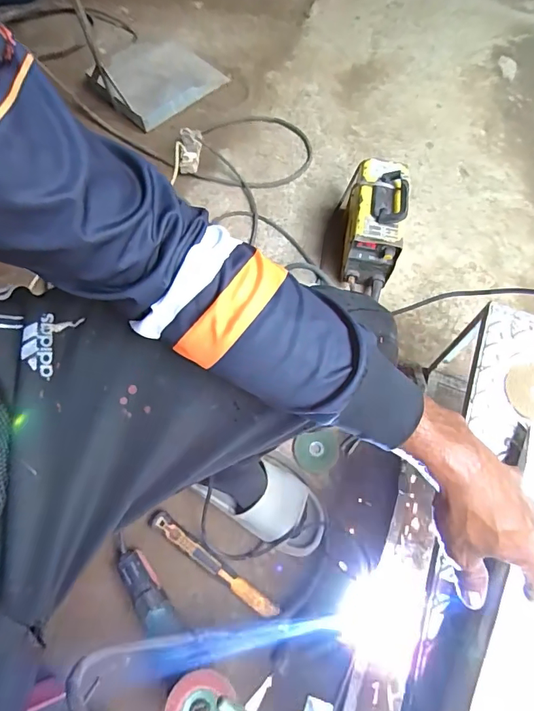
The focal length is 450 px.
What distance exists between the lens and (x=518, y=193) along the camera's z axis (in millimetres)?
1146

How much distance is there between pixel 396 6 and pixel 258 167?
0.813 m

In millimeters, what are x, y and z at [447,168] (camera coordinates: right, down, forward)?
(494, -511, 1149)

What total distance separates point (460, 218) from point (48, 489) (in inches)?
43.31

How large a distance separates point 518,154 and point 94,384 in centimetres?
132.7

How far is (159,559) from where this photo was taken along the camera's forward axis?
2.609 ft

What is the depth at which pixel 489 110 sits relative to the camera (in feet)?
4.019

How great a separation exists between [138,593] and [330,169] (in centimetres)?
102.9

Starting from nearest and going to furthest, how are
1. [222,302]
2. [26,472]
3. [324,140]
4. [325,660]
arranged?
[222,302]
[26,472]
[325,660]
[324,140]

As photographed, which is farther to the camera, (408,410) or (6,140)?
(408,410)

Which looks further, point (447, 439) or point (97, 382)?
point (97, 382)

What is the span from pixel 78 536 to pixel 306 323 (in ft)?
0.773

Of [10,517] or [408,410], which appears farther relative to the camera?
[10,517]

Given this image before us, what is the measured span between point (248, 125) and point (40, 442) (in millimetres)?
1121

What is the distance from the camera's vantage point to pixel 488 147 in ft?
3.888

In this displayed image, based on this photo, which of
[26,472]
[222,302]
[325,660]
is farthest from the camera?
[325,660]

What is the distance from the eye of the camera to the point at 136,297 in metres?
0.288

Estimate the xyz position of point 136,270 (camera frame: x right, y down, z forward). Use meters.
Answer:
(-0.080, -0.053, 0.277)

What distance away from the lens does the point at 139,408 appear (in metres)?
0.366

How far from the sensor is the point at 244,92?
1161mm

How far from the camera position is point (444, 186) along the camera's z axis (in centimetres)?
114.0

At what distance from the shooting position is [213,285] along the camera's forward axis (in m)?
0.297

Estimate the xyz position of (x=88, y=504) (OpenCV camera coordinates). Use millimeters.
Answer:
(-134, 111, 357)
